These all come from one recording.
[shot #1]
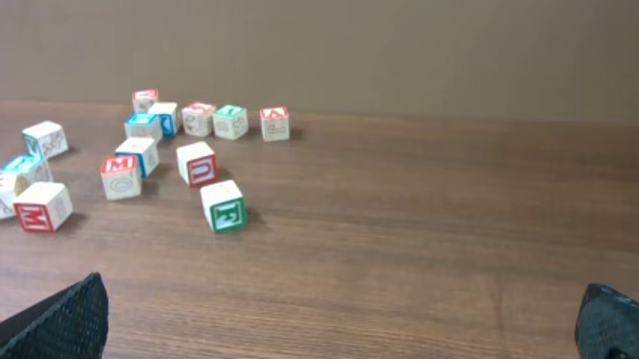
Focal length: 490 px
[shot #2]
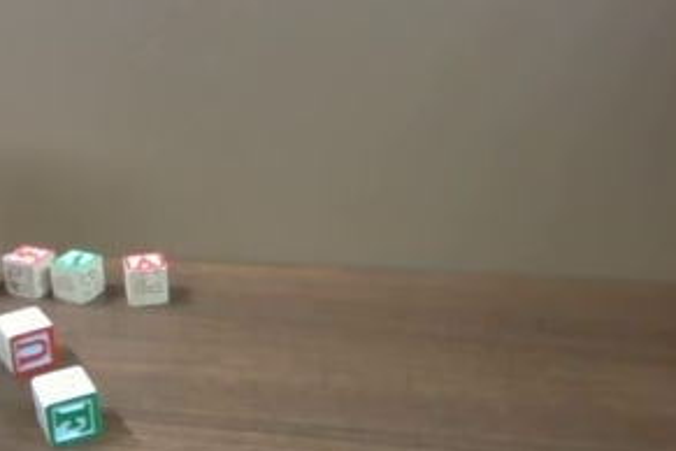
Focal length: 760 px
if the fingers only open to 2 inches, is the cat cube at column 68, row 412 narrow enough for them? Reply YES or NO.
YES
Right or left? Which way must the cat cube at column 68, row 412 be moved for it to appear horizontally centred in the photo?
right
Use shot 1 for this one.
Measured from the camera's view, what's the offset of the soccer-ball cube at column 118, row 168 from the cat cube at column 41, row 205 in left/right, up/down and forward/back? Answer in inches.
right by 1.6 inches / up by 1.0 inches / forward by 2.0 inches
